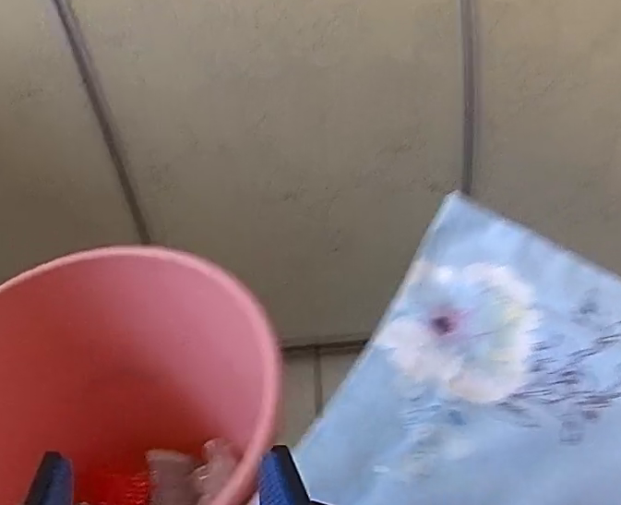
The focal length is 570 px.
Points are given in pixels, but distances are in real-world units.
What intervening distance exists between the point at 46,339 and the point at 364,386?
226mm

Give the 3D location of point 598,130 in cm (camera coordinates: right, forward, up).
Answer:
(35.8, 62.1, 15.2)

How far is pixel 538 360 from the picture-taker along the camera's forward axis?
263mm

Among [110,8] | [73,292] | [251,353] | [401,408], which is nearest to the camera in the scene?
[401,408]

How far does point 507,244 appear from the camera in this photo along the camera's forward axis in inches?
12.18

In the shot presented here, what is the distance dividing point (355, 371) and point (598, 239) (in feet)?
2.009

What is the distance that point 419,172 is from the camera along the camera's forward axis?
0.651m

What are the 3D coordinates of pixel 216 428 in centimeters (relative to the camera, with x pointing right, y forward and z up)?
(-6.9, 41.5, -13.4)

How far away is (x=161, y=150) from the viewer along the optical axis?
1.997ft

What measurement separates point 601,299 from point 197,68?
1.432 ft

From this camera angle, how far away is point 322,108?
59.3 cm

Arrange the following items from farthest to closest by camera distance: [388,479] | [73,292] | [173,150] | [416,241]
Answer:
[416,241], [173,150], [73,292], [388,479]

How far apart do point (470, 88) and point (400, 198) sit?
158 mm

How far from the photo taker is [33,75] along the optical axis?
53.1cm

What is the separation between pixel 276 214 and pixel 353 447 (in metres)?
0.465

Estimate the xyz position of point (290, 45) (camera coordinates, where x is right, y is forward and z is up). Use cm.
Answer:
(-1.2, 54.6, 20.7)

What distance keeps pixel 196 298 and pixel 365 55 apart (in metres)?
0.344

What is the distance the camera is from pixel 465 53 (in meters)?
0.559

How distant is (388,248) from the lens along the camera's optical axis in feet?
2.364

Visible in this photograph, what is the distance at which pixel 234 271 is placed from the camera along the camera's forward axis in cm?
73.0

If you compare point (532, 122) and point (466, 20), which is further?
point (532, 122)

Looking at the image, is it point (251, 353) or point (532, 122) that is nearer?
point (251, 353)

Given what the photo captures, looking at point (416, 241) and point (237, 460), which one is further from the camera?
point (416, 241)
